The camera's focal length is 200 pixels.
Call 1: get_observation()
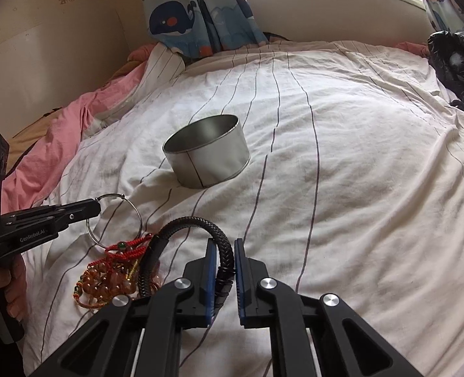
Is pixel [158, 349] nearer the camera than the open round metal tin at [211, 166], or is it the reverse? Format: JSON {"answer": "pixel [158, 349]"}
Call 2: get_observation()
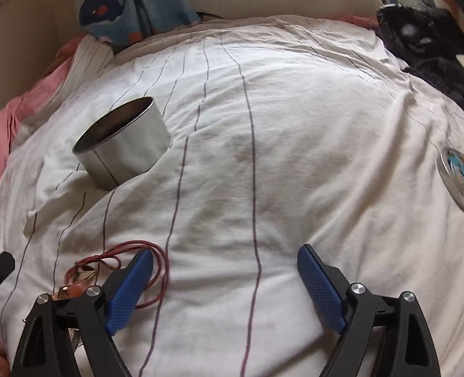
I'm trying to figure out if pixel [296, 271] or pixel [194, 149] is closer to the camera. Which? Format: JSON {"answer": "pixel [296, 271]"}
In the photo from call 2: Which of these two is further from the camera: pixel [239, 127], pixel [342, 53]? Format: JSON {"answer": "pixel [342, 53]"}
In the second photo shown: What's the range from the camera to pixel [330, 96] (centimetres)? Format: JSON {"answer_cm": 19.0}
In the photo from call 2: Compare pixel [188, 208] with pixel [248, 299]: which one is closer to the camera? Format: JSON {"answer": "pixel [248, 299]"}
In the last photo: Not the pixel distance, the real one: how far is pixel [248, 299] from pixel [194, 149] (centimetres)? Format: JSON {"answer_cm": 11.3}
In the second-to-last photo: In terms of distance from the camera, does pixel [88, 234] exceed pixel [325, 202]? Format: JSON {"answer": true}
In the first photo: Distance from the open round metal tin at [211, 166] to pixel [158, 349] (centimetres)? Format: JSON {"answer_cm": 18.1}
